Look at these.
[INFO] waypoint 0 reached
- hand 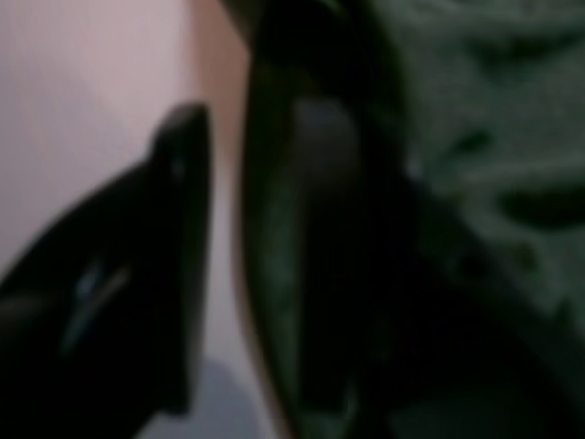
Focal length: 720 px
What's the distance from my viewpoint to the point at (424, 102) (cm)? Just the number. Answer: 15.7
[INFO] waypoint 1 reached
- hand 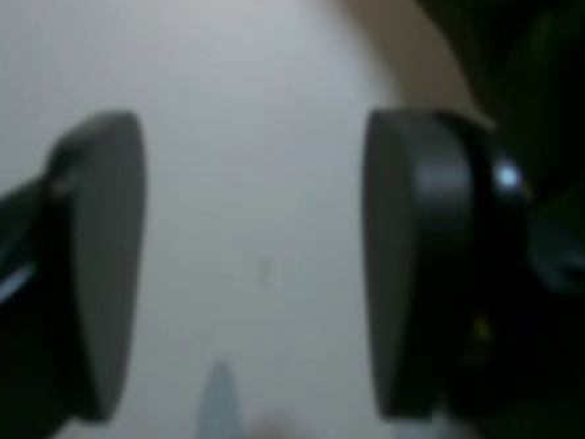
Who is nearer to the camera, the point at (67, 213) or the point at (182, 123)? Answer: point at (67, 213)
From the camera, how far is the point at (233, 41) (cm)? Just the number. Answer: 14.3
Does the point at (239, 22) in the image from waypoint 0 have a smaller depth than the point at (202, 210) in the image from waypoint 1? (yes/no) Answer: No.
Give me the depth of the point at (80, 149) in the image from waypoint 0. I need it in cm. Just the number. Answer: 13.9
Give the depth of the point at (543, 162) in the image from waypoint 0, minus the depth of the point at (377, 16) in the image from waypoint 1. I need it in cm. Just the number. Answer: 3.1
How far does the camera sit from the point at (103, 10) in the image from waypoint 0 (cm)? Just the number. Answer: 15.5
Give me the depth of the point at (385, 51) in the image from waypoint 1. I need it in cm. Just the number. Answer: 14.1
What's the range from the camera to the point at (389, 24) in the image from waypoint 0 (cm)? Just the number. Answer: 16.0
